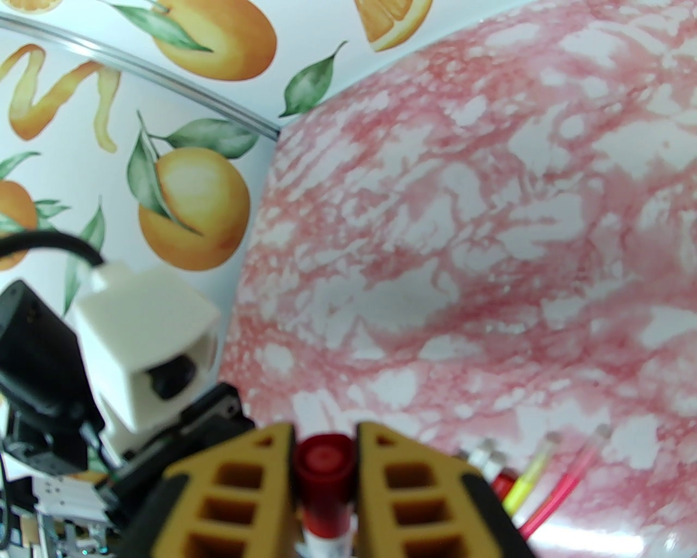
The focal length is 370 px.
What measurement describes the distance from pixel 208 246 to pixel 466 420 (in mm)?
652

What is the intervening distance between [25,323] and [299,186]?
55.0 centimetres

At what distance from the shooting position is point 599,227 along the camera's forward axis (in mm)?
227

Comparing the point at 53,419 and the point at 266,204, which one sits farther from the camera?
the point at 266,204

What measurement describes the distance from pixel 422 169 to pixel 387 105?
0.159 meters

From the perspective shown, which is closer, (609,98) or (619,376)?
(619,376)

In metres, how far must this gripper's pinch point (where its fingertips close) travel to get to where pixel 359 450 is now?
0.019

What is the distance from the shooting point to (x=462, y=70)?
39.9cm

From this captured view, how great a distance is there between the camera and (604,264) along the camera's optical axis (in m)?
0.217

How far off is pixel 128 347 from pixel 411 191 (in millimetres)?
377

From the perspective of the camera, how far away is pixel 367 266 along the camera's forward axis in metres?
0.437

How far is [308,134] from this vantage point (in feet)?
2.228

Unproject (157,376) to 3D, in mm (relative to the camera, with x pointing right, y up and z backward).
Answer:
(-50, -33, -93)

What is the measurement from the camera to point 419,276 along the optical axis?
370 mm

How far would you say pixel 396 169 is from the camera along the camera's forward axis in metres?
0.449

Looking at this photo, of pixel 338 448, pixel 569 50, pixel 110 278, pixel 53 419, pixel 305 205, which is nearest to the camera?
pixel 338 448

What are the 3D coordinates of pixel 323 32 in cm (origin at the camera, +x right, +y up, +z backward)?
(-0.7, 39.4, -52.7)

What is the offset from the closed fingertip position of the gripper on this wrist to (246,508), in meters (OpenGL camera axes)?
(-0.017, 0.003, 0.035)

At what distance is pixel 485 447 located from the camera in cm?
25.0

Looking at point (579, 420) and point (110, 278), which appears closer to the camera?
point (110, 278)

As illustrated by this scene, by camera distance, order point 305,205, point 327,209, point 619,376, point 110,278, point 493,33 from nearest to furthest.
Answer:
1. point 110,278
2. point 619,376
3. point 493,33
4. point 327,209
5. point 305,205

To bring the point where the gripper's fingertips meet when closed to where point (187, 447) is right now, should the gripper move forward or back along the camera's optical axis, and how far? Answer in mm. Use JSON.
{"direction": "forward", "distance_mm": 45}

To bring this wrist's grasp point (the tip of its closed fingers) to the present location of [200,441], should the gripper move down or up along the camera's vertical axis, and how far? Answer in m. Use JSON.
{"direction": "down", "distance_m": 0.031}

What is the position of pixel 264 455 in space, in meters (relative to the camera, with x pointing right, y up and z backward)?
(-0.014, -0.041, -0.069)

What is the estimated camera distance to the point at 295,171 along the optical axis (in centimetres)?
66.8

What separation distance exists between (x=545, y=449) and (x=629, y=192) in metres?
0.213

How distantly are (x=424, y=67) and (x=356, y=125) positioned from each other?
0.149 m
